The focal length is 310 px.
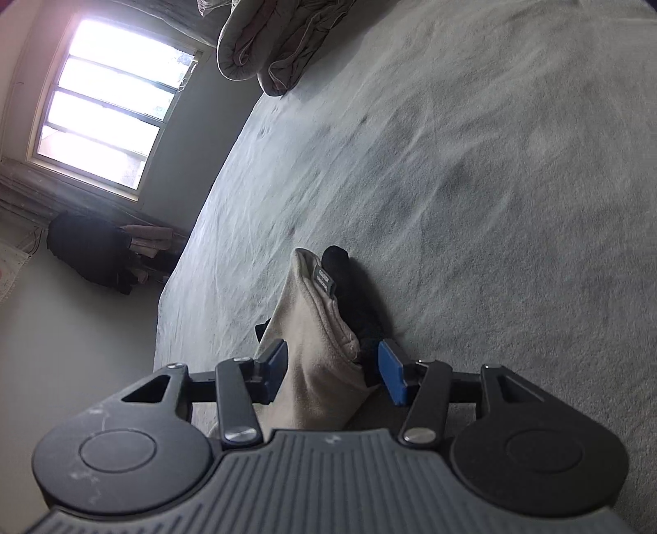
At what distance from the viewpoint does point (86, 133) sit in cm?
183.9

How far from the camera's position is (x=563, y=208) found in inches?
5.07

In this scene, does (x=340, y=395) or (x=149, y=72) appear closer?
(x=340, y=395)

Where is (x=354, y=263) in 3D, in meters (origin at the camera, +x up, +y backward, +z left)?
(0.008, -0.275, -0.022)

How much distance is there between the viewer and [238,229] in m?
0.661

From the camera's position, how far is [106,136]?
1948 mm

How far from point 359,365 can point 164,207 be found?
9.091 ft

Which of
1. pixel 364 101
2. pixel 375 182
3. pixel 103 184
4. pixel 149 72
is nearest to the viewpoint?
pixel 375 182

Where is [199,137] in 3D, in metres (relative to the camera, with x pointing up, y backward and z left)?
(1.101, -2.162, 1.078)

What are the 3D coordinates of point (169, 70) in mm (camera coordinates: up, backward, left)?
(1669, -1842, 1334)

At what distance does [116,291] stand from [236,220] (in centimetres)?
231.6

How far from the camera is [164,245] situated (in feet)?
7.917

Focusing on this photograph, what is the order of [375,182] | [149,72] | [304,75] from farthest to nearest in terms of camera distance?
[149,72] > [304,75] > [375,182]

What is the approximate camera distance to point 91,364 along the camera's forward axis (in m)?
1.623

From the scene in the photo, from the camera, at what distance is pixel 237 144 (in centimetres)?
119.2

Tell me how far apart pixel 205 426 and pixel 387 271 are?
0.467 meters

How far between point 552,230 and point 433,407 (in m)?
0.129

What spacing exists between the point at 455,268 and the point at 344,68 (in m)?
0.452

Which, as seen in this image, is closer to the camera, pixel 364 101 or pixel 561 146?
pixel 561 146

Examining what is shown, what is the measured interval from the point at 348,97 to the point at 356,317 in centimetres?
35.7

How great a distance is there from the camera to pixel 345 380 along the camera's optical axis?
0.158 meters

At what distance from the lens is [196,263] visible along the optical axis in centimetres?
103.8

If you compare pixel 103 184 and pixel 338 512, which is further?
pixel 103 184
